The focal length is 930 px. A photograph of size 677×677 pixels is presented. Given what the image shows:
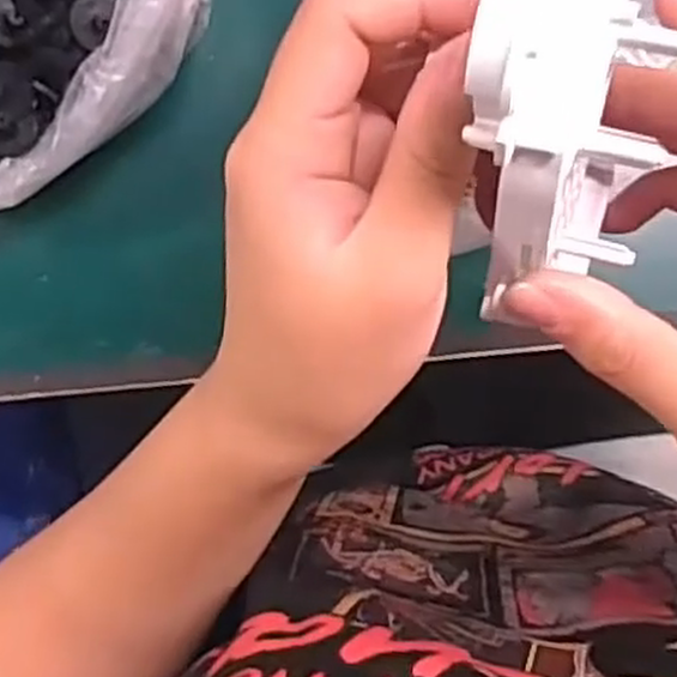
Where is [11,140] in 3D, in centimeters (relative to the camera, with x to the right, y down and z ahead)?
(-11.7, -7.1, 33.1)

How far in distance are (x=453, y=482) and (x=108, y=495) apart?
206mm

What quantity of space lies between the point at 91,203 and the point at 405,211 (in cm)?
20.1

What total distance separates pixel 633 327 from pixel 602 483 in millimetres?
210

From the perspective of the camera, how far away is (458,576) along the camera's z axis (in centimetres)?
33.5

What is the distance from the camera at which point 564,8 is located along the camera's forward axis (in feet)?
0.576

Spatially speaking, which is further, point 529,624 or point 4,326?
point 4,326

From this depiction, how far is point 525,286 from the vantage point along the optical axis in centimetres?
21.0

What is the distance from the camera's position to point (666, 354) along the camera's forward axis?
20.9 centimetres

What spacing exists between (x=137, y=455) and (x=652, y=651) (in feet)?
0.525

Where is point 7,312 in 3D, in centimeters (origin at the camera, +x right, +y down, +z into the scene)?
(-13.3, -1.1, 37.3)

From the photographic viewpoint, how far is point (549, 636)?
0.940 feet

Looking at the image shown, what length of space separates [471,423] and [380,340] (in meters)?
0.647

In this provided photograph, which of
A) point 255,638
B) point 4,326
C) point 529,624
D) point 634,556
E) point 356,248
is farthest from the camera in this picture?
point 4,326

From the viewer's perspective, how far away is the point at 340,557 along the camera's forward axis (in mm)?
326

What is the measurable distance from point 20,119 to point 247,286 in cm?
15.8

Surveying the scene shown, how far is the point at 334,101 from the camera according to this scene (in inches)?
7.78

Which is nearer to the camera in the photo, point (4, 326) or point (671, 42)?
point (671, 42)

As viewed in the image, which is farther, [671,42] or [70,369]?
[70,369]

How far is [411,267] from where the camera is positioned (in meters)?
0.207

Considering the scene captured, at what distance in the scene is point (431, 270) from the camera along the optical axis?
8.23 inches

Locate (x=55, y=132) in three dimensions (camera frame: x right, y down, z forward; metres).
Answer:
(-0.101, -0.074, 0.330)

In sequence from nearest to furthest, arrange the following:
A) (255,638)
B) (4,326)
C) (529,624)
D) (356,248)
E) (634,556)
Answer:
(356,248)
(255,638)
(529,624)
(634,556)
(4,326)
